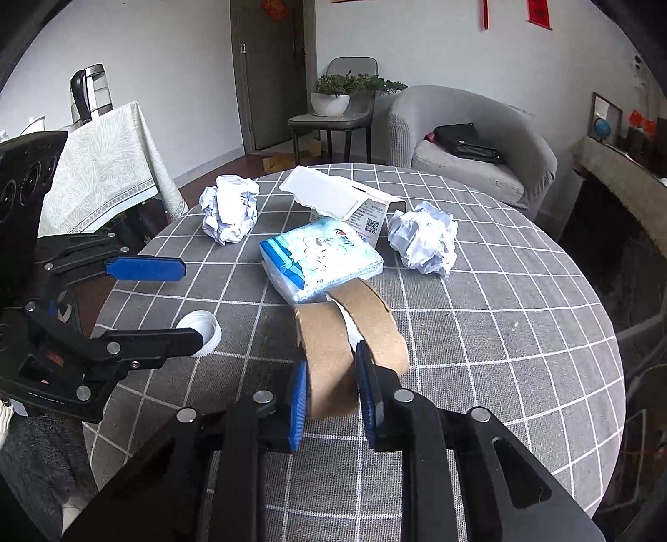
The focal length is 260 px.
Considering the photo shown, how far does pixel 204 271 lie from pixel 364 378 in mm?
164

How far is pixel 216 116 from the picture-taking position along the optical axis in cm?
170.4

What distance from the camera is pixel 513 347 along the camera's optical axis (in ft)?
0.443

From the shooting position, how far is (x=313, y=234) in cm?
18.0

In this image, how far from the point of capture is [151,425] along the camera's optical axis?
10.3cm

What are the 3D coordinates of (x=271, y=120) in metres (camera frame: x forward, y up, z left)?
(2.166, 1.618, 0.614)

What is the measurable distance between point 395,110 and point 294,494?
3.402ft

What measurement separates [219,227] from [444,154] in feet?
3.380

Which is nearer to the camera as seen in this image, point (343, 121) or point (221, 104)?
point (343, 121)

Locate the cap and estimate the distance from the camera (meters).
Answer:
(204, 327), 0.152 meters

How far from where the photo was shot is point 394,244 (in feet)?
0.580

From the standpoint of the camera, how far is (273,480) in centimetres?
9.1

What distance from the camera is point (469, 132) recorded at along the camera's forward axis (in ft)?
3.285

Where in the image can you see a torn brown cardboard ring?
(375, 321)

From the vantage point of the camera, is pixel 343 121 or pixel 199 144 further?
pixel 199 144

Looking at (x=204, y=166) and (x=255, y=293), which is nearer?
(x=255, y=293)

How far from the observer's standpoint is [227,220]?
0.190 meters

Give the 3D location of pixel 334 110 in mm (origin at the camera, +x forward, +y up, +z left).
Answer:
(1203, 952, -13)

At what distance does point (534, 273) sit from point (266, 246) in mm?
233
